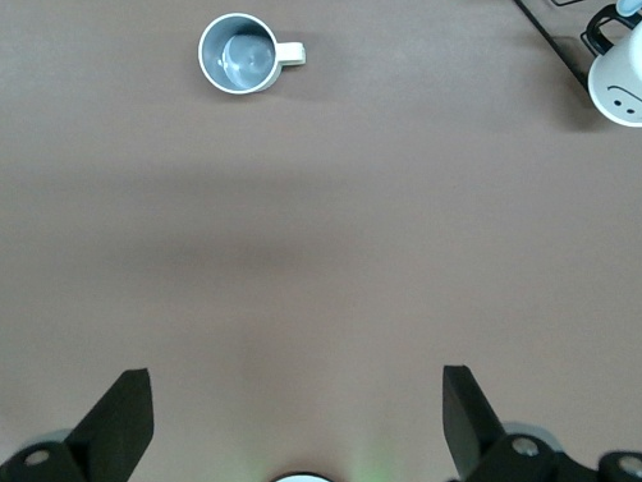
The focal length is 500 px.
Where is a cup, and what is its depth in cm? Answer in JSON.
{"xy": [243, 59], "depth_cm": 60.3}
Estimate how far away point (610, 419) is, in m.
0.683
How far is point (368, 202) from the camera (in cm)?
63.6
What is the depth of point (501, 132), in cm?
61.2
